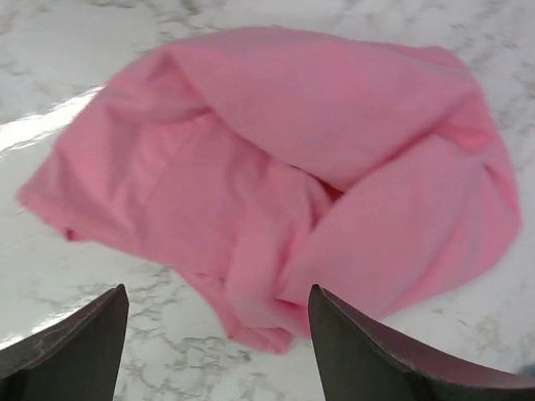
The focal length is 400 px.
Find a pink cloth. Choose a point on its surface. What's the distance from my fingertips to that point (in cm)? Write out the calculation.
Where the fingertips would meet: at (217, 301), depth ≈ 14.9 cm
Pink cloth: at (298, 182), depth ≈ 29.1 cm
Forward = object depth − fingertip depth = 29.1 − 14.9 = 14.2 cm
Right of the fingertips ≈ 5.7 cm
Down from the fingertips ≈ -6.6 cm
Distance = √(forward² + right² + down²) = √(14.2² + 5.7² + (-6.6)²) = 16.7 cm
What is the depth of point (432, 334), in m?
0.358
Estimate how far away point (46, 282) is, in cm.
30.7
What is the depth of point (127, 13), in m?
0.294
